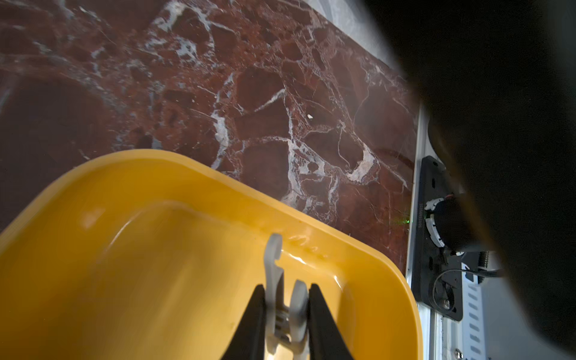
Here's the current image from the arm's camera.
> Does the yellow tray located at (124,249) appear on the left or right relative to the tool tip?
Left.
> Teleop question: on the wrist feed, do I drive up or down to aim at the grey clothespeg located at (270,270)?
Up.
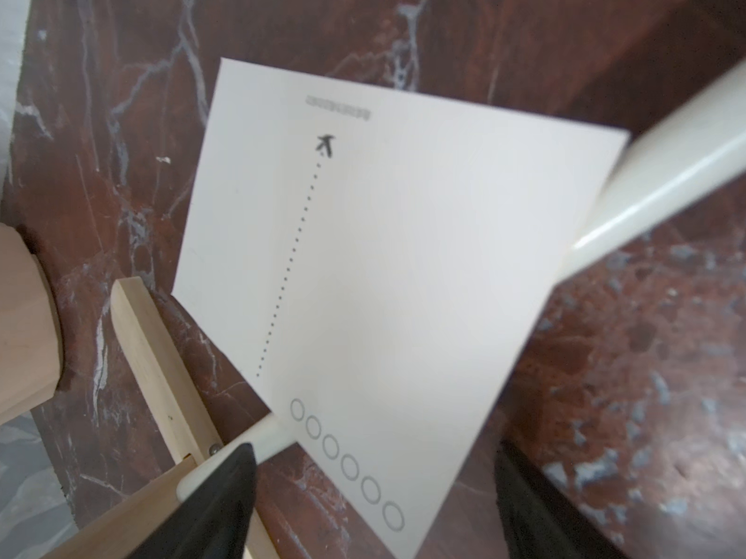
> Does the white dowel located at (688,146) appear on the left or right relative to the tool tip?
Right.
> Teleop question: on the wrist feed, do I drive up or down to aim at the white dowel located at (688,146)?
Up.
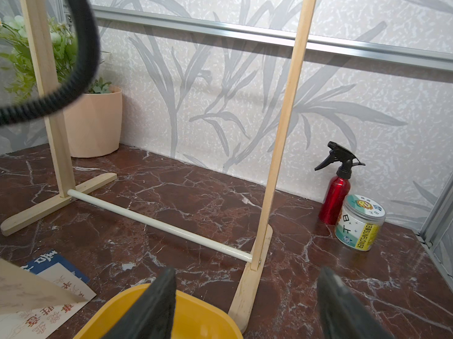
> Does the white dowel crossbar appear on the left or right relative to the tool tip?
Left.
